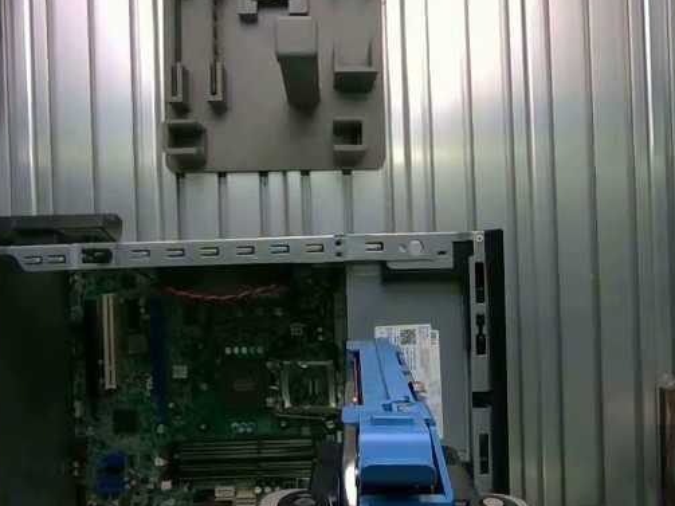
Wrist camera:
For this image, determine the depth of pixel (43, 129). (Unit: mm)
Depth: 512mm.
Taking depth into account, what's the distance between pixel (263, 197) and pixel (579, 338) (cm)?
Estimated: 33.8cm.
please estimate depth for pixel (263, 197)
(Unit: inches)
20.2in, roughly.
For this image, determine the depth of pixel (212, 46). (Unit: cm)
Somewhere near 50.1cm.
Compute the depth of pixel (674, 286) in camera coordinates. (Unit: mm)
Maybe 518mm.
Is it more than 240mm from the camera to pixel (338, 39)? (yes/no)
Yes.
